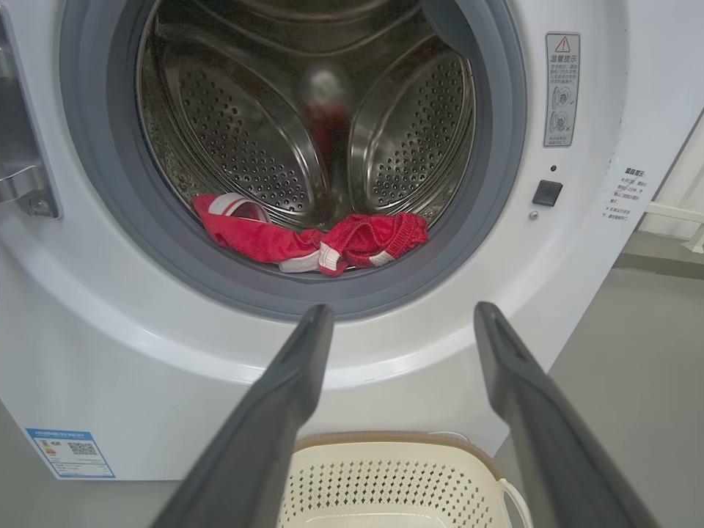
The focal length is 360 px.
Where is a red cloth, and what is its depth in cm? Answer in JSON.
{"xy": [367, 240], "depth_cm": 41.5}
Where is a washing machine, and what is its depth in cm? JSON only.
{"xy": [491, 116], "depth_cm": 28.4}
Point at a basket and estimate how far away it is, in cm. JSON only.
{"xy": [370, 479], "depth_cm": 50.1}
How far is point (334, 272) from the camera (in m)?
0.404
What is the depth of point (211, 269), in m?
0.329
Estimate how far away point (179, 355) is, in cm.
35.8
